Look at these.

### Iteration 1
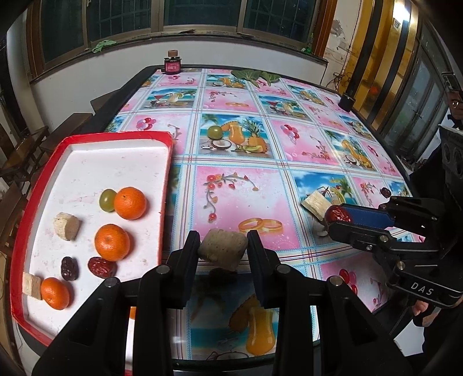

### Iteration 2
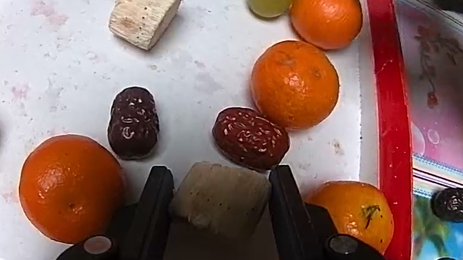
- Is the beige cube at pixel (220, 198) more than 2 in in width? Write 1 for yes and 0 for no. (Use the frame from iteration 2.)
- 0
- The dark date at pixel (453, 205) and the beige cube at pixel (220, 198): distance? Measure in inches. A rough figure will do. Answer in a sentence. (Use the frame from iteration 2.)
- The Euclidean distance from the dark date at pixel (453, 205) to the beige cube at pixel (220, 198) measures 5 in.
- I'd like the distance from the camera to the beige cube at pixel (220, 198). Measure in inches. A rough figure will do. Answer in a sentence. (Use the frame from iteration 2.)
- The camera is separated from the beige cube at pixel (220, 198) by 4 in.
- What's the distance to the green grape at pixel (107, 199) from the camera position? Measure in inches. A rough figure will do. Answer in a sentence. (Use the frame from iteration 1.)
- From the lens, the green grape at pixel (107, 199) is about 7 in away.
